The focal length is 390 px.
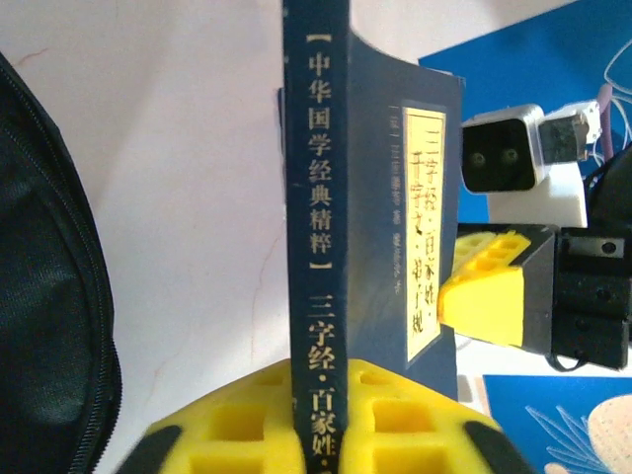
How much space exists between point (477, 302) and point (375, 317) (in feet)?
0.199

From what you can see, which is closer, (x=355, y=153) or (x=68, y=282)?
(x=355, y=153)

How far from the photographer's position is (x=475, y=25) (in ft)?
1.793

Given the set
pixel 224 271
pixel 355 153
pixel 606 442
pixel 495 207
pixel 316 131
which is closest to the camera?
pixel 316 131

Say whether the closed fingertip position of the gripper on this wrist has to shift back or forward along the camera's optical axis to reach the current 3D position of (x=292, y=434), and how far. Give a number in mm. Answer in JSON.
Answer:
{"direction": "back", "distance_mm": 33}

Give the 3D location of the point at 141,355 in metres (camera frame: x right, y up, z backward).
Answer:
(-0.120, -0.082, -0.266)

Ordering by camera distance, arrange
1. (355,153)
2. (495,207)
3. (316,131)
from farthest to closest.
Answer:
1. (495,207)
2. (355,153)
3. (316,131)

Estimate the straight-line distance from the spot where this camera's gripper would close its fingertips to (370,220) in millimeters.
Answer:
51

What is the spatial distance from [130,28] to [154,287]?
202 millimetres

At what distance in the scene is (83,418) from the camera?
169 millimetres

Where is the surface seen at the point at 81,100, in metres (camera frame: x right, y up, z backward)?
(-0.157, 0.091, -0.256)

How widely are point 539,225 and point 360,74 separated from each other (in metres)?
0.140

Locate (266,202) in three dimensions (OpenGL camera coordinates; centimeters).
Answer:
(-5.4, 3.6, -41.4)

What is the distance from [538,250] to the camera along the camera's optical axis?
0.572 ft

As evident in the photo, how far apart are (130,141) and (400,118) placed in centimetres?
22.9

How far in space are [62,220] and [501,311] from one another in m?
0.196

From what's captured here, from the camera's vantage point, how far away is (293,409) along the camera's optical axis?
6.4 cm

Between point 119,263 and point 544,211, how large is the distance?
0.876ft

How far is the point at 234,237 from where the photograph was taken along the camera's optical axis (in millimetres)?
365

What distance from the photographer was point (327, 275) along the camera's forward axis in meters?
0.060

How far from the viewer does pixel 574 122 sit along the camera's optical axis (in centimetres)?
19.3

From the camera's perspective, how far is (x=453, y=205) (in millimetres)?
164

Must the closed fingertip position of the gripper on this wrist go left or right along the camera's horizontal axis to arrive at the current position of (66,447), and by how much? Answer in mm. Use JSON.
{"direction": "left", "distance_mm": 108}

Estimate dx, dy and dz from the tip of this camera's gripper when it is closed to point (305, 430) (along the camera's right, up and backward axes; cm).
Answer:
(-0.3, 0.3, 3.1)

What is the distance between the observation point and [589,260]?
193mm

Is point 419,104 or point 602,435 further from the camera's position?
point 602,435

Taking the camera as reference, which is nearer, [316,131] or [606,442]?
[316,131]
